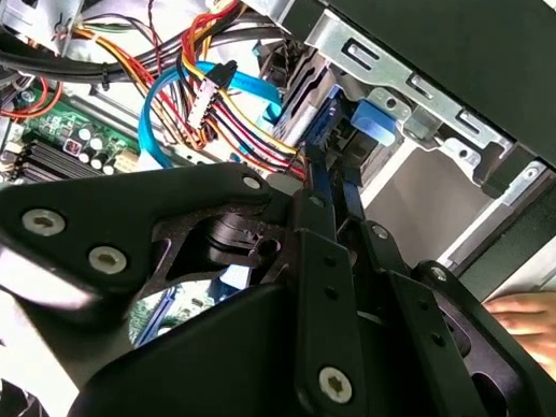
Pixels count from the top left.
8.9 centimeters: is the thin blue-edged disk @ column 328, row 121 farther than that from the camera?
yes
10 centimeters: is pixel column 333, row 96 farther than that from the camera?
yes
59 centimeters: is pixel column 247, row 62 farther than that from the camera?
no
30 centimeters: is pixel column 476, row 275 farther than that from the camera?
no
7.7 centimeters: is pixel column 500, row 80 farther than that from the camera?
yes
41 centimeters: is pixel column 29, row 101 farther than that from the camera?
no
